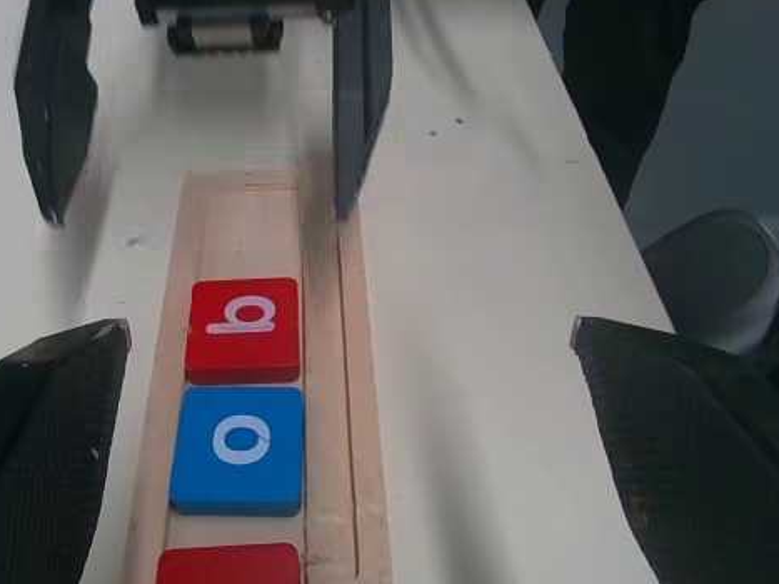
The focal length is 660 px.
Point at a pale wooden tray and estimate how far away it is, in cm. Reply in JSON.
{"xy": [244, 226], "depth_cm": 24.1}
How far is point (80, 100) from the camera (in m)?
0.204
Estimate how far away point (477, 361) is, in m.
0.203
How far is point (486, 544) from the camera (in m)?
0.169
